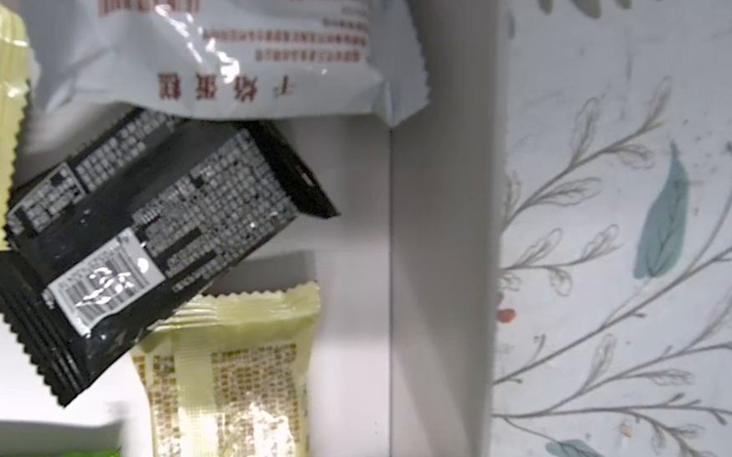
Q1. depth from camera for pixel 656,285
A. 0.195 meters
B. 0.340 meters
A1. A

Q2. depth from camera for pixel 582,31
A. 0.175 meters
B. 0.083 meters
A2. A

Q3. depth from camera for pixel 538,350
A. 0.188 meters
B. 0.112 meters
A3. A

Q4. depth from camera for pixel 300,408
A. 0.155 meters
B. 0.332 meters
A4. A

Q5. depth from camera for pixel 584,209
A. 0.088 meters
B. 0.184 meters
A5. B

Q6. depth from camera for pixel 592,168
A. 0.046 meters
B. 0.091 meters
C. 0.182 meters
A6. C

